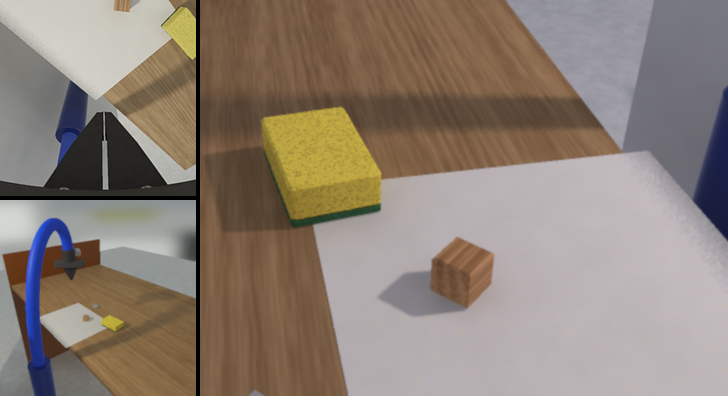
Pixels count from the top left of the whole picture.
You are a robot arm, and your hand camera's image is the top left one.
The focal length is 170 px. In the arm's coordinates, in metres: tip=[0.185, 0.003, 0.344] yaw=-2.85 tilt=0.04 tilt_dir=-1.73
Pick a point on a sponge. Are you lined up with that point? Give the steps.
Sponge: at (186, 31)
Going straight down, the gripper lands at: (99, 34)
Error right in the image ≈ 0.179 m
Error up in the image ≈ 0.018 m
Image right, in the arm's axes = (cos(yaw), sin(yaw)) = (cos(-2.85), sin(-2.85)) = (-0.958, -0.287)
Image up, in the arm's axes = (-sin(yaw), cos(yaw)) = (0.287, -0.958)
Move = error right × image right + error up × image up = 0.179 × (-0.958, -0.287) + 0.018 × (0.287, -0.958) = (-0.166, -0.069) m
Target = tip + move = (0.185, 0.003) + (-0.166, -0.069) = (0.019, -0.066) m
Length of the move = √((-0.166)² + (-0.069)²) = 0.180 m
Lined up (within 0.02 m)? 0.180 ≥ 0.02, so no
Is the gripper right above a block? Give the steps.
Block: at (122, 5)
Going straight down, the gripper lands at: (99, 34)
Error right in the image ≈ 0.043 m
Error up in the image ≈ 0.062 m
Image right, in the arm's axes = (cos(yaw), sin(yaw)) = (cos(-2.85), sin(-2.85)) = (-0.958, -0.287)
Image up, in the arm's axes = (-sin(yaw), cos(yaw)) = (0.287, -0.958)
Move = error right × image right + error up × image up = 0.043 × (-0.958, -0.287) + 0.062 × (0.287, -0.958) = (-0.023, -0.072) m
Target = tip + move = (0.185, 0.003) + (-0.023, -0.072) = (0.162, -0.069) m
Length of the move = √((-0.023)² + (-0.072)²) = 0.076 m
Lined up (within 0.02 m)? 0.076 ≥ 0.02, so no
